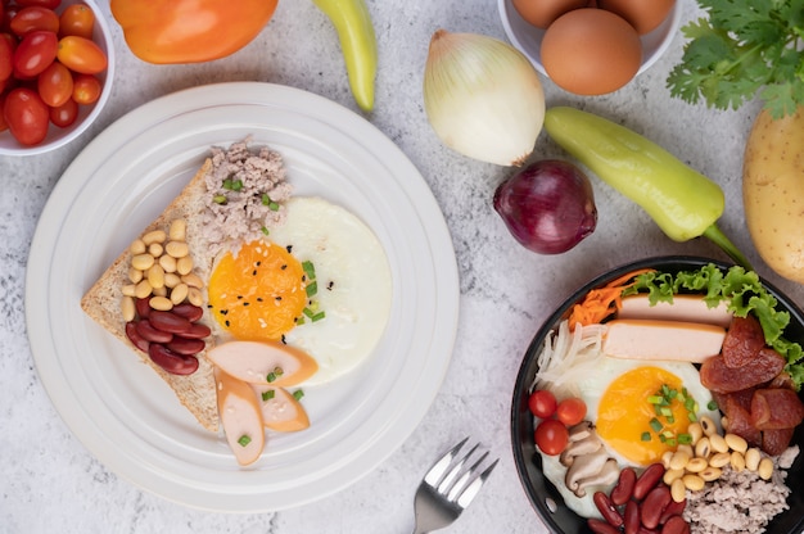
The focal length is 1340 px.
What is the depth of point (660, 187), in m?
0.672
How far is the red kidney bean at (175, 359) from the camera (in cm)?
67.1
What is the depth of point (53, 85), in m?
0.643
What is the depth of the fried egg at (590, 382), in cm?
68.8
